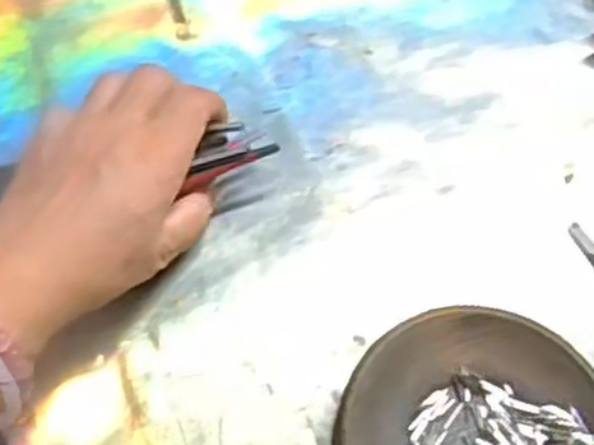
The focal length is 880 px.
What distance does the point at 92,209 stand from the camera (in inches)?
13.64

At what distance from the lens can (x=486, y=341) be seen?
0.395 m

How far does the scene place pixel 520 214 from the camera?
43.3cm

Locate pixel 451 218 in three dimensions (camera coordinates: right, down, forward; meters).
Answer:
(0.074, -0.003, 0.433)

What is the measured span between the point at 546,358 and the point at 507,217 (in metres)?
0.072

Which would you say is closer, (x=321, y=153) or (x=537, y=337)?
(x=537, y=337)

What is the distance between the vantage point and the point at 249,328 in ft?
1.319

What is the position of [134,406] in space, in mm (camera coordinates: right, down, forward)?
(-72, 80, 392)

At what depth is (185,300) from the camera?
1.321 feet

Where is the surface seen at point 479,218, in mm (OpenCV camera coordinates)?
(87, -3, 433)

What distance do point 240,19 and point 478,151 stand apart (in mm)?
142

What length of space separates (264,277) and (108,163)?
9.7cm

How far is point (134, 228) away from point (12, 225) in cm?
4.9

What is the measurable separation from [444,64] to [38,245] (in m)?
0.235

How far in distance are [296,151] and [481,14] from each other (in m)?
0.129

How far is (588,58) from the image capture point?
46.5 cm

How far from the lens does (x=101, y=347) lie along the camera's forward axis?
401 millimetres

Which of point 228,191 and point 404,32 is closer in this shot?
point 228,191

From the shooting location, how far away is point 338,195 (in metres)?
0.432

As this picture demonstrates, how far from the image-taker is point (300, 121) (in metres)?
0.445
